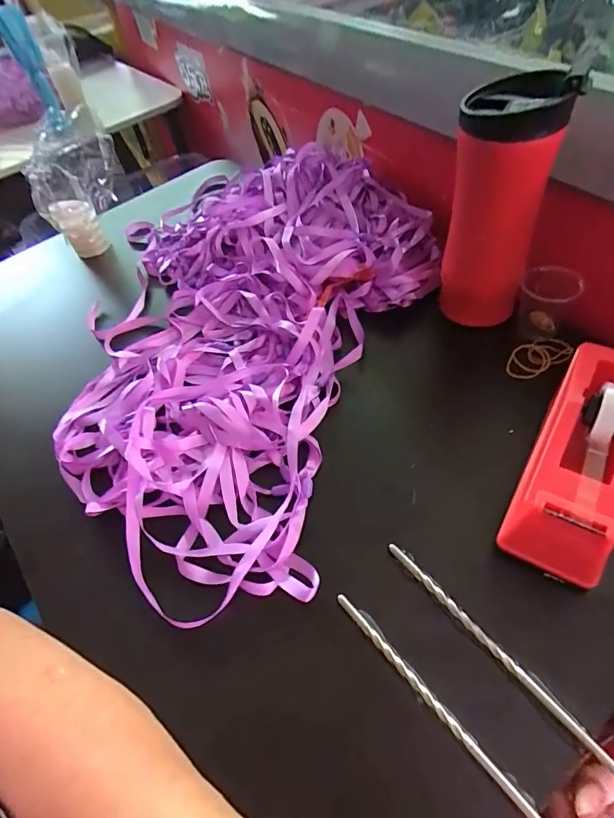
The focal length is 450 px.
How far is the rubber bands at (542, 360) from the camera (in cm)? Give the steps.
Edges: (506, 374), (567, 343)
Actual size ≈ 6.1 cm
Apparent size = sqrt((567 - 506)^2 + (374 - 343)^2) = 68 px
Distance = focal length * actual size / apparent size = 450 * 6.1 / 68 = 40.4 cm
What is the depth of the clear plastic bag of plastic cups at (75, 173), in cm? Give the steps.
Edges: (81, 106), (81, 258)
Actual size ≈ 19.2 cm
Apparent size = 258 - 106 = 152 px
Distance = focal length * actual size / apparent size = 450 * 19.2 / 152 = 56.8 cm
